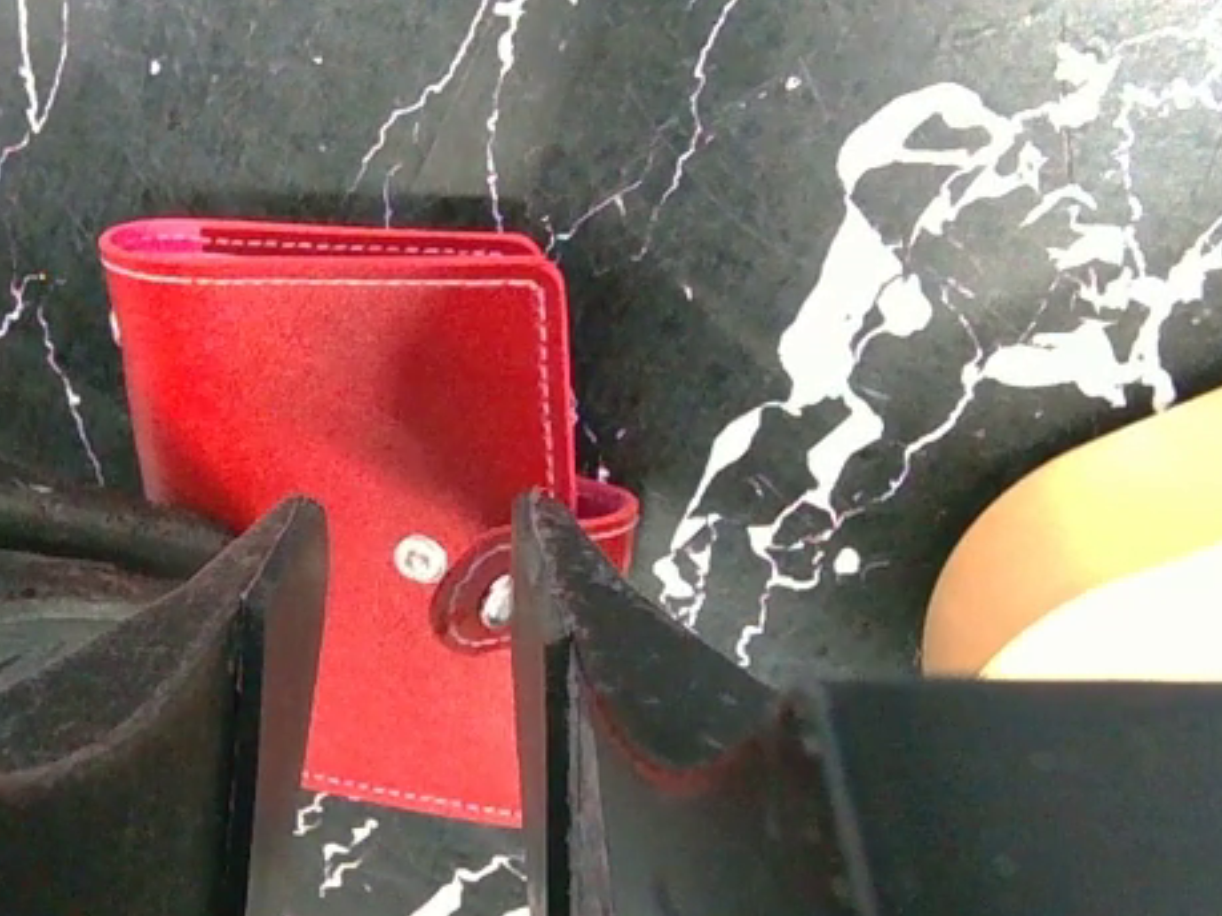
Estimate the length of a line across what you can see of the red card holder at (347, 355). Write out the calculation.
Physical size ~ 10.5 cm
Edges: (342, 228), (448, 815)
Size in pixels = sqrt((448 - 342)**2 + (815 - 228)**2) = 596 px
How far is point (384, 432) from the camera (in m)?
0.179
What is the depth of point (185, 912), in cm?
8.1
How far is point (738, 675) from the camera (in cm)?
8.6
